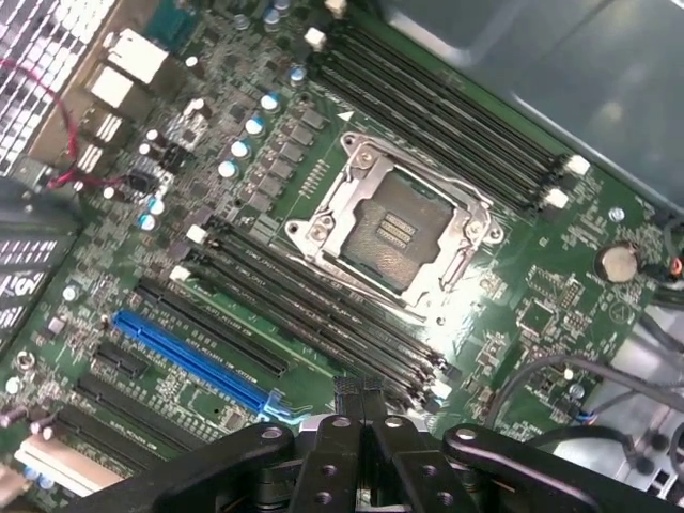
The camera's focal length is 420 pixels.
**I want to know how far pixel (208,316) is from the camera. In m, please.**
0.223 meters

**How much distance separates the camera from pixel (348,231) (m)?**
0.220 meters

**Estimate the camera's range to pixel (172,311). In m, please.**
0.219 meters

**At what distance from the camera does pixel (86,483) appear (m)?**
0.213 meters

**I'd like the distance from the camera to pixel (494,362). In m, please.**
0.232 meters

**Work out how far pixel (153,34) is from the camera's viewpoint. In m, please.**
0.210 meters

